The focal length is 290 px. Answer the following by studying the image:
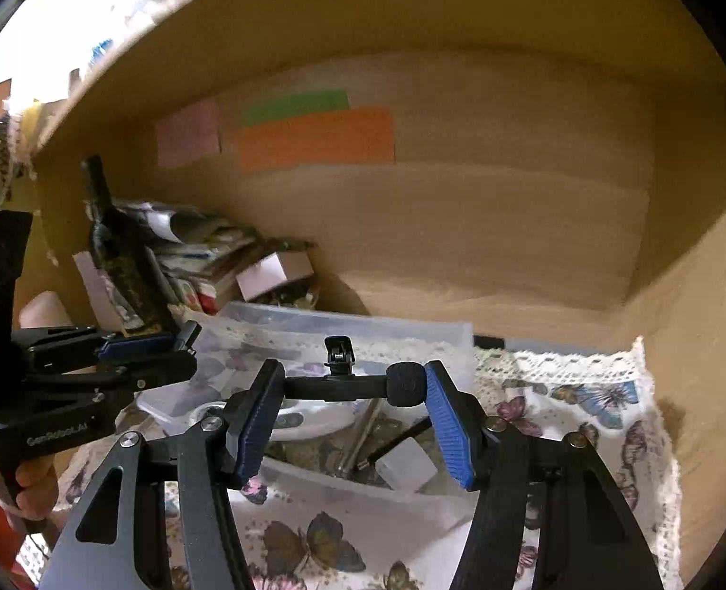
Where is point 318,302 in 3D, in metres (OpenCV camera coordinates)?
(-0.064, 0.011, 0.417)

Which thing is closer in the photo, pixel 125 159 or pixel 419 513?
pixel 419 513

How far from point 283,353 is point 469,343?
21.2cm

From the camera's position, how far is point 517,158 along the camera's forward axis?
0.250 meters

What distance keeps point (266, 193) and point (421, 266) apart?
22.1cm

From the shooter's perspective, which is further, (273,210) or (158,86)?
(273,210)

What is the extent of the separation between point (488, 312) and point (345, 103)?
30.3cm

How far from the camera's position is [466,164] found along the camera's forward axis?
0.895ft

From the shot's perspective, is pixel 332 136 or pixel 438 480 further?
pixel 332 136

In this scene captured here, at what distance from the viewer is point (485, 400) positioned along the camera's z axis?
0.257 metres

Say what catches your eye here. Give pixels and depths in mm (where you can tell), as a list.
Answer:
- clear bin (407, 325)
- dark bottle (117, 247): 246 mm
- butterfly-print cloth (573, 408): 226 mm

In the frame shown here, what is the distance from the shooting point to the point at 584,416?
0.215m

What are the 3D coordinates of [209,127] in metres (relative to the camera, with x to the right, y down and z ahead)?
(-0.212, -0.235, 0.321)

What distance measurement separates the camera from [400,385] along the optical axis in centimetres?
11.3

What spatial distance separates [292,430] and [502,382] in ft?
0.701

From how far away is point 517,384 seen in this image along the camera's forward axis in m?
0.267

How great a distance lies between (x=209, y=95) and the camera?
29.1 centimetres

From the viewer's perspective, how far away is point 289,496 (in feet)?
0.619
